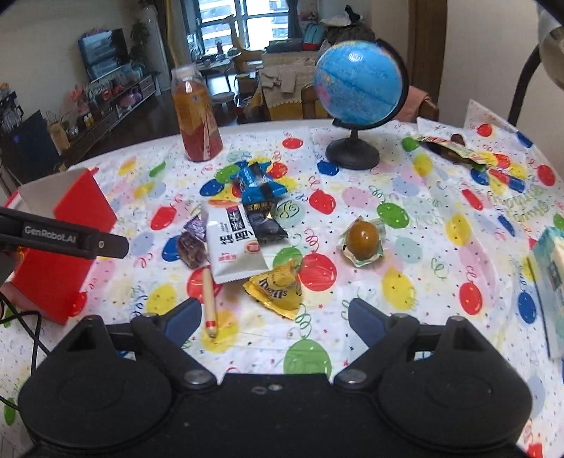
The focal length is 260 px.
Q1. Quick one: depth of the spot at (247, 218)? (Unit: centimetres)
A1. Roughly 29.2 centimetres.

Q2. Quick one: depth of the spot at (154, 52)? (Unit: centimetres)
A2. Roughly 324.1 centimetres.

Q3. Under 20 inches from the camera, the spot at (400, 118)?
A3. No.

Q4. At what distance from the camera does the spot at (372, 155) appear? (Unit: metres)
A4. Roughly 0.418 metres.

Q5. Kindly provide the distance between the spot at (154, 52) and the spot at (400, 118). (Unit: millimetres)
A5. Roughly 4516 millimetres.

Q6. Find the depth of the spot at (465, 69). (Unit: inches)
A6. Roughly 24.3 inches.

